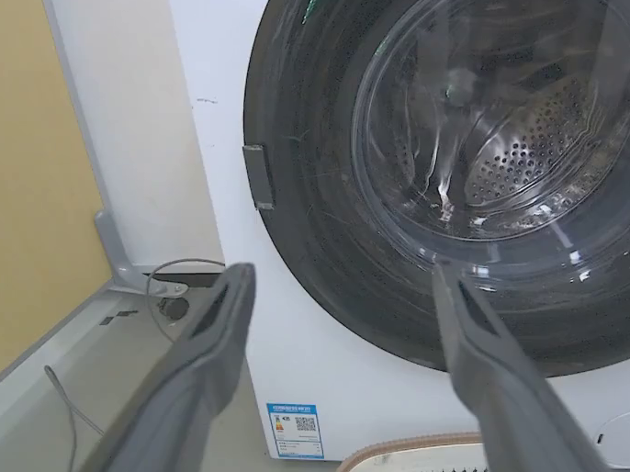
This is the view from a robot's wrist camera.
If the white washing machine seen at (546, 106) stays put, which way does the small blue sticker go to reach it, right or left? Right.
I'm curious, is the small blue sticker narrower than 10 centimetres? Yes.
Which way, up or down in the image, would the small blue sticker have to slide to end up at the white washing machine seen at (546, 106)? Up.
